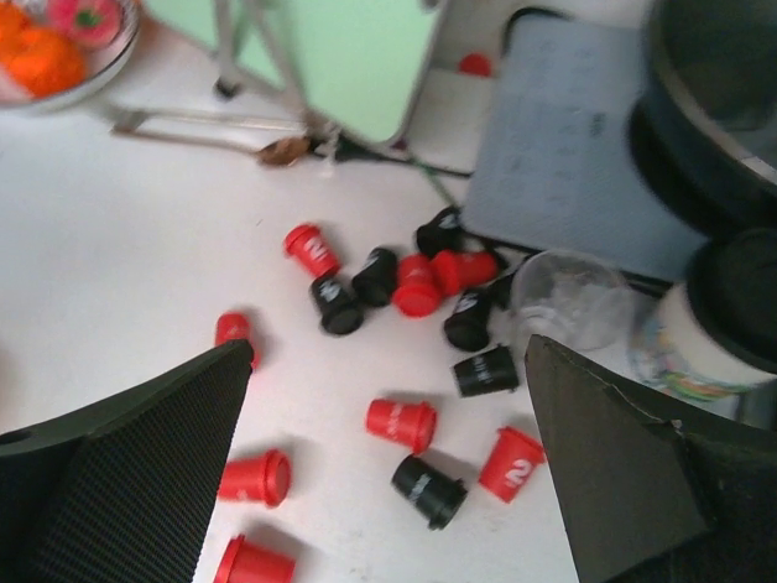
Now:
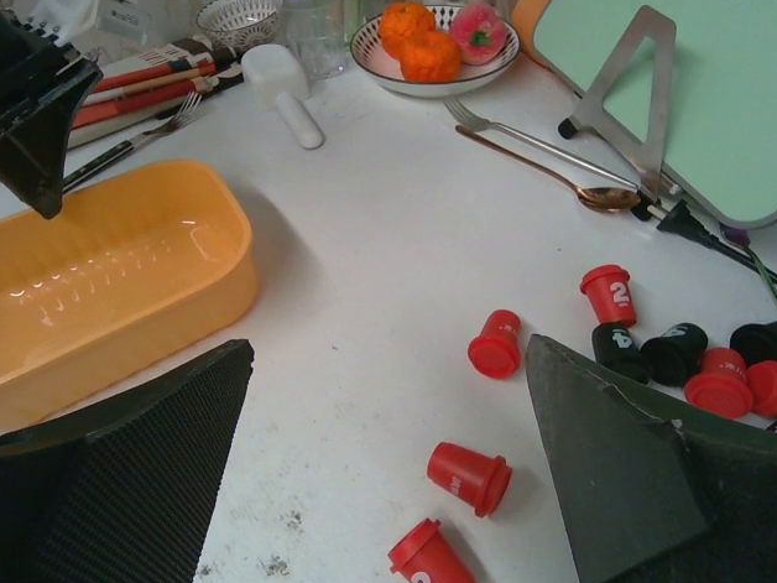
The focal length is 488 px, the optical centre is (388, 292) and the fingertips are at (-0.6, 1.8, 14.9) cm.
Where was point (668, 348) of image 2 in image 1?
[367, 281]
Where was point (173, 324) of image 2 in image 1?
out of view
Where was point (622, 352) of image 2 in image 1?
[334, 303]
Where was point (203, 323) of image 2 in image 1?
out of view
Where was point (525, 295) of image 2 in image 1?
[245, 283]
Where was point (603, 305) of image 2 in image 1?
[307, 264]
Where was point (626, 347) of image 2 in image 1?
[334, 297]
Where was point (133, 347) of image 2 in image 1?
out of view
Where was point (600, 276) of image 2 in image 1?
[296, 239]
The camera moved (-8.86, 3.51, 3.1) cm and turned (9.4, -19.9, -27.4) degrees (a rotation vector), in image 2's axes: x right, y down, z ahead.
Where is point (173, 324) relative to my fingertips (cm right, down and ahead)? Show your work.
In image 1: out of view, so can't triangulate
Depth ≈ 33.5 cm
Right of the camera = (x − centre x) × depth ÷ focal length = (173 − 388) × 33.5 ÷ 488 = -14.8 cm
Down from the camera = (y − centre y) × depth ÷ focal length = (324 − 292) × 33.5 ÷ 488 = 2.2 cm
From the fingertips = (right, down, depth) − fingertips = (-14.8, 2.2, 33.5) − (-0.6, 1.8, 14.9) = (-14.2, 0.4, 18.6) cm
Between the fingers? no
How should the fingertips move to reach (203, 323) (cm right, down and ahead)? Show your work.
In image 1: out of view, so can't triangulate
Depth ≈ 35.4 cm
Right of the camera = (x − centre x) × depth ÷ focal length = (203 − 388) × 35.4 ÷ 488 = -13.4 cm
Down from the camera = (y − centre y) × depth ÷ focal length = (323 − 292) × 35.4 ÷ 488 = 2.2 cm
From the fingertips = (right, down, depth) − fingertips = (-13.4, 2.2, 35.4) − (-0.6, 1.8, 14.9) = (-12.8, 0.4, 20.5) cm
Between the fingers? no
